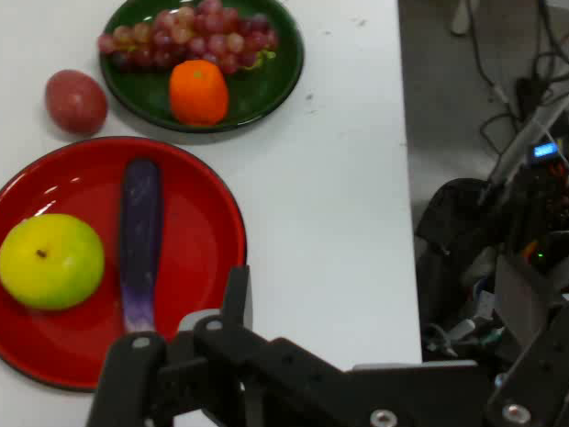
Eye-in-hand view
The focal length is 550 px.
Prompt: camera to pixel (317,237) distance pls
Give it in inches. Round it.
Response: Approx. 22 inches

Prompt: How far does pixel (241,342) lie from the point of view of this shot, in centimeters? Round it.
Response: Approx. 13 centimeters

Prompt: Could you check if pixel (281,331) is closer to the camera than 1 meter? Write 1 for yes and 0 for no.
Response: 1

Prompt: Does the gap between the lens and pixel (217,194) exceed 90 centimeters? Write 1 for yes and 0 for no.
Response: 0

